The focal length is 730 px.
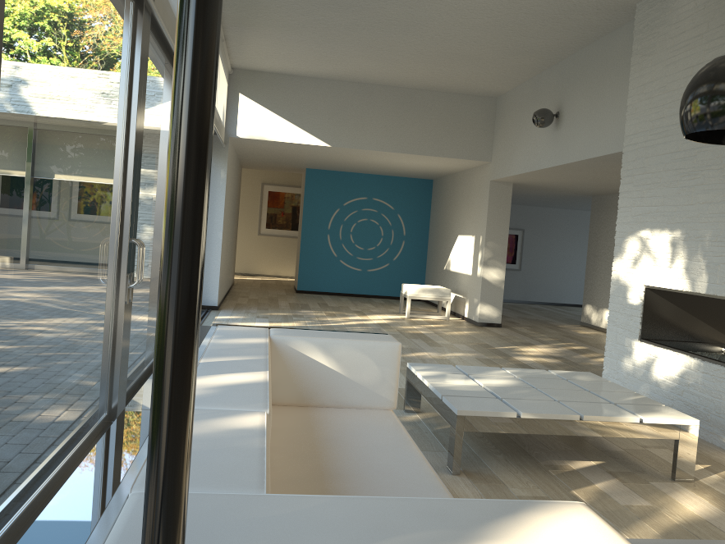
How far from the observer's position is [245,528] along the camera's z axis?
1012mm

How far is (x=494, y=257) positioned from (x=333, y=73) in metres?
3.18

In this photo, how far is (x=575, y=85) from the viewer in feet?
23.2

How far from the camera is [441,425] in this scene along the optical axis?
428 centimetres

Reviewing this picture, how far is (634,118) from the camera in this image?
5.54 m

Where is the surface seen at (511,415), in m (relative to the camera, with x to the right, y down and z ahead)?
(0.70, 0.67, 3.40)

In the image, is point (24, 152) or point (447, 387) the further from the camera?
point (447, 387)

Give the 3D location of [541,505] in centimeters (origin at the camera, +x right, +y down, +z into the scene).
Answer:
(29, 38, 119)

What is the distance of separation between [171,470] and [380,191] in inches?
496

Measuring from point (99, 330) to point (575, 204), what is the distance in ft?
36.5

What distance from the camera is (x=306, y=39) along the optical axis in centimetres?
749

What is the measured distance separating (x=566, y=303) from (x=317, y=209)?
5.51 m

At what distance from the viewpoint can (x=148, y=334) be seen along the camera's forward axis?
4.53 m

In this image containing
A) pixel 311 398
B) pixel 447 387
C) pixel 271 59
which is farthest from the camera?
pixel 271 59

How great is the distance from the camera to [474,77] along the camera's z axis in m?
8.54

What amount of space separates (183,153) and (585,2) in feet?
19.5

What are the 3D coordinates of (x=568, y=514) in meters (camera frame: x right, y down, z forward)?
(0.33, 0.39, 1.16)

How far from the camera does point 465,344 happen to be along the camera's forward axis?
310 inches

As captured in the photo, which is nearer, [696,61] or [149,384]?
[149,384]

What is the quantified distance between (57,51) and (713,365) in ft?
12.8

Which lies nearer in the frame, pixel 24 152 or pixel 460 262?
pixel 24 152

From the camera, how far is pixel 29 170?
2.09 metres

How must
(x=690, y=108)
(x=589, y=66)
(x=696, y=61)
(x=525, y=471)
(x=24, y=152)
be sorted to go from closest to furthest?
(x=690, y=108)
(x=24, y=152)
(x=525, y=471)
(x=696, y=61)
(x=589, y=66)
